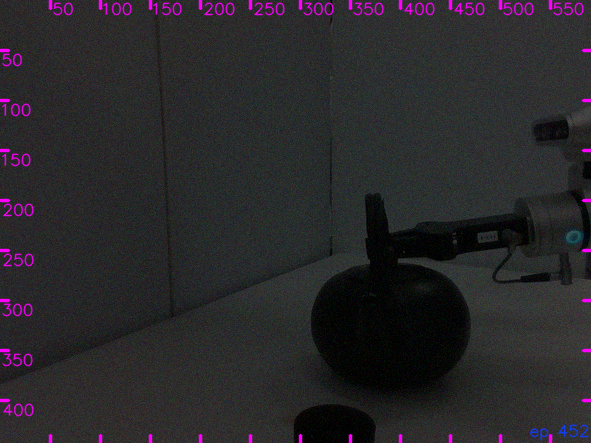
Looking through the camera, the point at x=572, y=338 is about 0.57 m away.
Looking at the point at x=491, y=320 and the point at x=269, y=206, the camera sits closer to the point at x=491, y=320.
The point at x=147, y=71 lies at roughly 0.60 m from the camera.
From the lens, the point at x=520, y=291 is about 0.74 m away.
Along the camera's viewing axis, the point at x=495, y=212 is 0.86 m out.
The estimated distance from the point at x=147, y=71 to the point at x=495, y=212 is 0.55 m.
